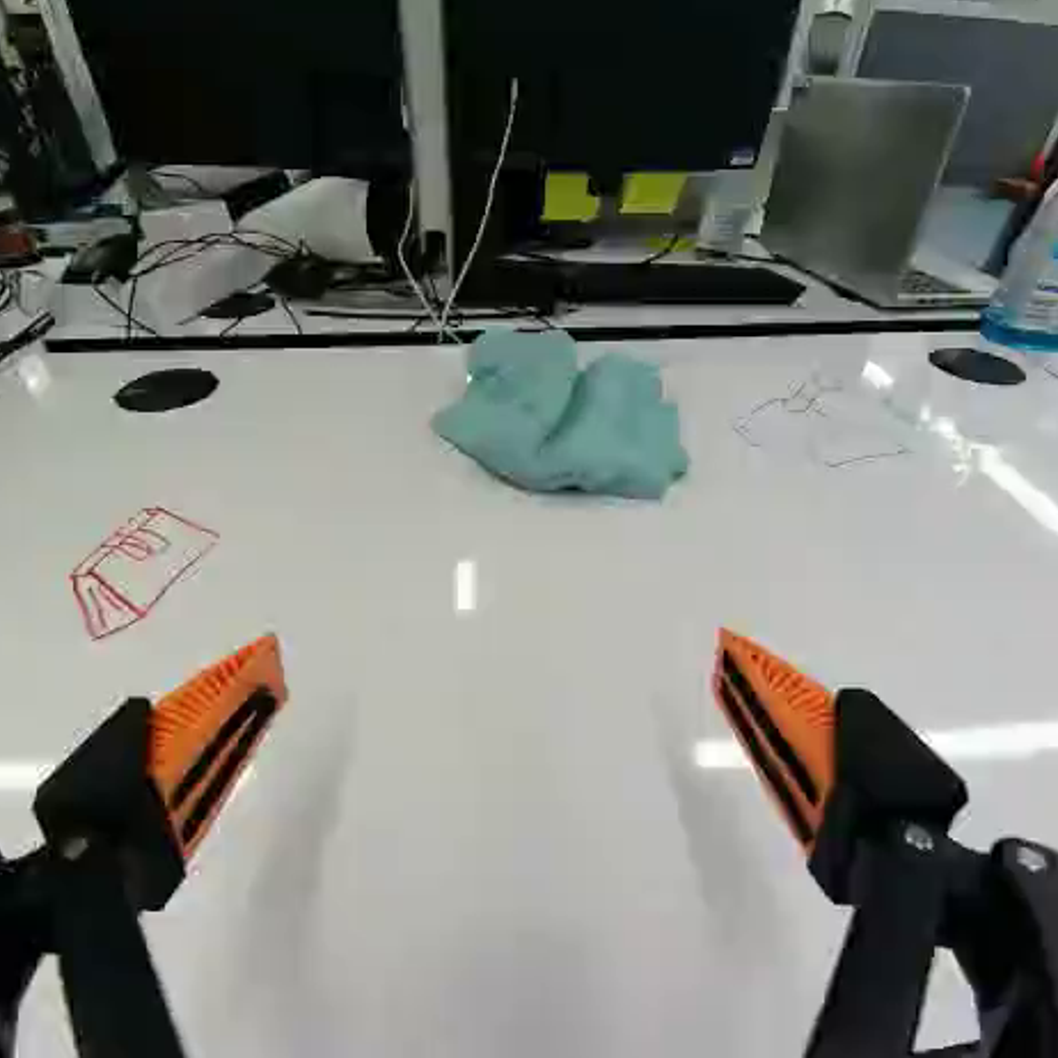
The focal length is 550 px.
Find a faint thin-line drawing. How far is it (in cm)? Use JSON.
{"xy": [823, 424], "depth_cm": 48.1}
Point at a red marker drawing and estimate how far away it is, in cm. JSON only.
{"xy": [143, 564], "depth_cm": 31.9}
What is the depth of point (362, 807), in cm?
21.6
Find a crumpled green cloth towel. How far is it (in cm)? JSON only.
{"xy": [564, 420], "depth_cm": 43.2}
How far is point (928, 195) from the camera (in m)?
0.591
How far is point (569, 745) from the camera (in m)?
0.240
